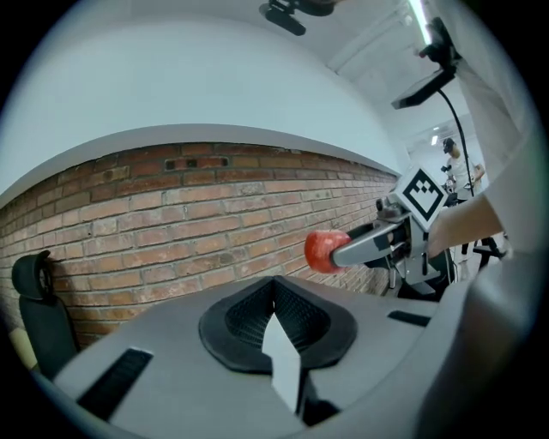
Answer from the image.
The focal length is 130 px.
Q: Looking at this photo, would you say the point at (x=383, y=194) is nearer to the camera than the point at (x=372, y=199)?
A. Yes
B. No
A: B
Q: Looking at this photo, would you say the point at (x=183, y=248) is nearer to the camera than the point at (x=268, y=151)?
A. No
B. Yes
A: B
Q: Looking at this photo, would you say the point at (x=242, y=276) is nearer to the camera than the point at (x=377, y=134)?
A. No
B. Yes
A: B
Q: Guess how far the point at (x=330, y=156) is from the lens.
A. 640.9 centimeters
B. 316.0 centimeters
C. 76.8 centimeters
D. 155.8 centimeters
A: C
